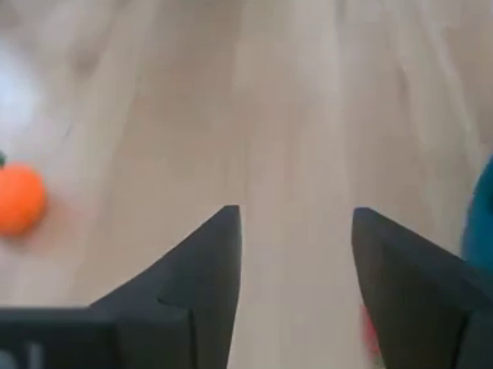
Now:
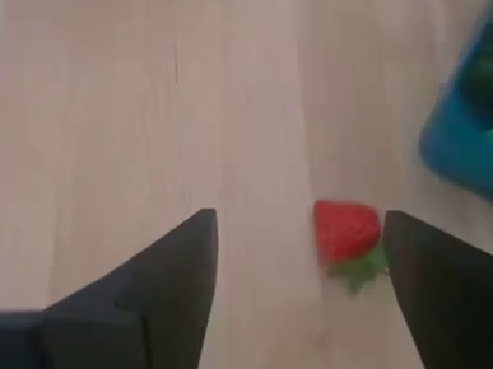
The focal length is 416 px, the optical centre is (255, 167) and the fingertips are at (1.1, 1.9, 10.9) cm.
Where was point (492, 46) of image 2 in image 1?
out of view
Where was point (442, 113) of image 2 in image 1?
[471, 214]
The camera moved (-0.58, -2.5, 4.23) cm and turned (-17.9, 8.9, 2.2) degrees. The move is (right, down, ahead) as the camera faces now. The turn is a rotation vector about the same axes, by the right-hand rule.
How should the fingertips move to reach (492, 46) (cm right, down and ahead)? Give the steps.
Same point in image 1: out of view, so can't triangulate
Depth by eye ≈ 22.6 cm
Right of the camera ≈ 13.0 cm
Down from the camera ≈ -6.7 cm
Offset = (right, down, depth) - fingertips = (13.0, -6.7, 22.6) - (1.1, 1.9, 10.9) = (11.9, -8.6, 11.7) cm
Between the fingers? no
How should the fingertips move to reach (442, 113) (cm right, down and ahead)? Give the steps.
Same point in image 1: (471, 214)
Lens distortion: small
With the camera's turn undone = (471, 214) rotated by (17.9, -8.9, -2.2) degrees = (396, 77)
Disparity in x = 396 - 442 = -46 px
Pixels from centre = 396 - 255 = 141 px
Depth = (focal length · move right - pixels from centre · move ahead) / disparity = (416 · (-0.58) - 141 · 4.23) / (-46) = (-241.28 - 596.43) / (-46) = -837.71 / (-46) = 18.2 cm
Right of the camera = (x - centre x) · depth / focal length = (442 - 255) · 18.2 / 416 = 8.2 cm
Down from the camera = (y - centre y) · depth / focal length = (113 - 167) · 18.2 / 416 = -2.4 cm
Offset = (right, down, depth) - fingertips = (8.2, -2.4, 18.2) - (1.1, 1.9, 10.9) = (7.1, -4.3, 7.3) cm
Between the fingers? no
